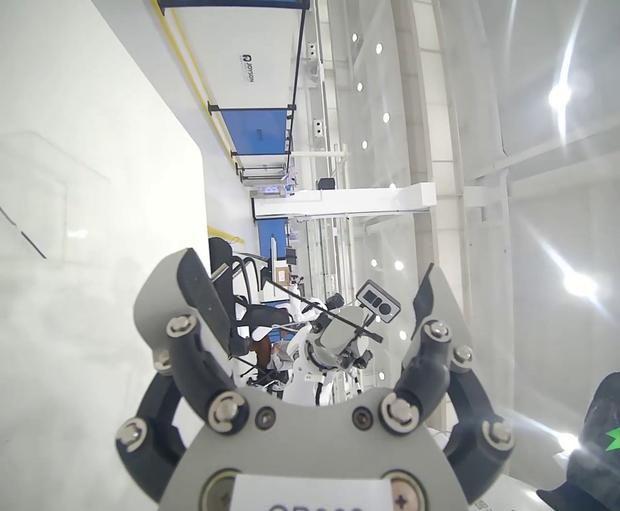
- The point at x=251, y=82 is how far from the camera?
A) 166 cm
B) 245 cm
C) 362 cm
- B)
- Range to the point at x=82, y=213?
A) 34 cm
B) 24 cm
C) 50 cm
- B)
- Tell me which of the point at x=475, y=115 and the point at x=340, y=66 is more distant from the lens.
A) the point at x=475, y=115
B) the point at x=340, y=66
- B)
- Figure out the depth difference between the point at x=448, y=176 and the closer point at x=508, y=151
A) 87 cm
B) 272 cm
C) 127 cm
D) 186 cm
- A)
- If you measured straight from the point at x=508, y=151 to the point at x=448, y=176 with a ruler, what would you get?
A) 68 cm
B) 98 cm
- B)
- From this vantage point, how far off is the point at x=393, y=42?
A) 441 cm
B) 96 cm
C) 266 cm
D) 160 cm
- A)
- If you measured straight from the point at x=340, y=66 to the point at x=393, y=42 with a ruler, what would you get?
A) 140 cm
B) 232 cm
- A)
